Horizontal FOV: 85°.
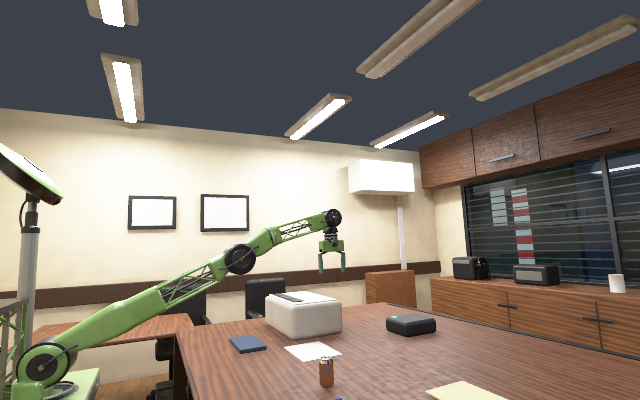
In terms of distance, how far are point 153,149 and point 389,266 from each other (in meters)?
3.750

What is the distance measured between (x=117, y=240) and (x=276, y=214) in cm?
192.7

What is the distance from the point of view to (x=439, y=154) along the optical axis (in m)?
5.464

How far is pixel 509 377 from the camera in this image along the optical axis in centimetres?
159.9

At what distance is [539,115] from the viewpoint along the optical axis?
405.1 cm

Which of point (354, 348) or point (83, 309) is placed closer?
point (354, 348)

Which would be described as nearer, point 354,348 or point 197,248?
point 354,348

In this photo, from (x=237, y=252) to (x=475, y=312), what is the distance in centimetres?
396.0

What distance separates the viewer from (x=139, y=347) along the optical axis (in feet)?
12.821

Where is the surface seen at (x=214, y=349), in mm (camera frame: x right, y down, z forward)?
(-678, 960, 2228)

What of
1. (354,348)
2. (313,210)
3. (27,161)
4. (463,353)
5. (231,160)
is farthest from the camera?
(313,210)

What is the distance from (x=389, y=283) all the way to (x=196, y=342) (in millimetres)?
3296

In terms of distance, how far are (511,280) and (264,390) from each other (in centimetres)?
393.9

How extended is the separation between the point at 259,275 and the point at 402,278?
2.150 meters

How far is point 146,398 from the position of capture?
313.6 cm

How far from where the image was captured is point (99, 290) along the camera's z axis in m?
3.785

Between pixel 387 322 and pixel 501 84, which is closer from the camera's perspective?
pixel 387 322

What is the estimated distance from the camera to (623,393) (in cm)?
139.5

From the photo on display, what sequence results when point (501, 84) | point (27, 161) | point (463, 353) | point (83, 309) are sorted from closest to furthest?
point (27, 161)
point (463, 353)
point (501, 84)
point (83, 309)

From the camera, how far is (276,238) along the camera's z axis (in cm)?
147.4

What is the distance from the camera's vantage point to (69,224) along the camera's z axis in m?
3.781

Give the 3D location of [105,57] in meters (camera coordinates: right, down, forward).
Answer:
(-1.678, -1.115, 2.714)

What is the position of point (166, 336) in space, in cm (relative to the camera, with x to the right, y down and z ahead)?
(-120.3, 106.9, 271.8)
